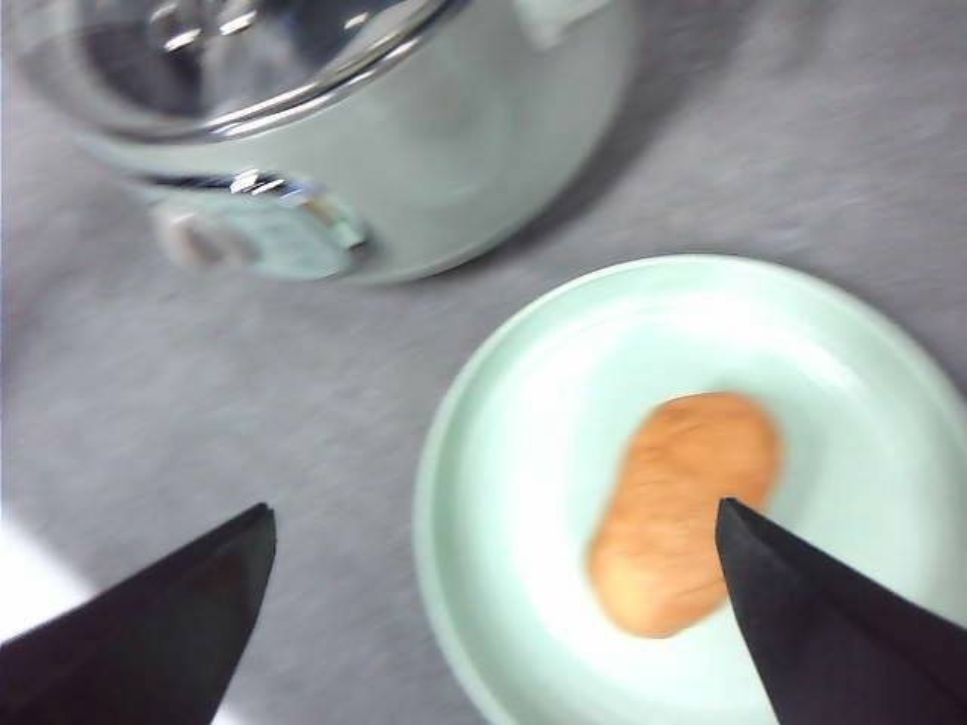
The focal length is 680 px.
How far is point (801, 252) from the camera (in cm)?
28.7
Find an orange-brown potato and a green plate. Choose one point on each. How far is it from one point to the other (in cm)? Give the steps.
Orange-brown potato: pixel (706, 446), depth ≈ 22.0 cm
Green plate: pixel (535, 422), depth ≈ 29.4 cm
Gap in the image plane ≈ 5.1 cm
Depth gap = 29.4 - 22.0 = 7.4 cm
Distance = √(gap in the image plane² + depth gap²) = √(5.1² + 7.4²) = 9.0 cm
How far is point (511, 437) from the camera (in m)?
0.294
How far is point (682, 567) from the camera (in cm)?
21.2
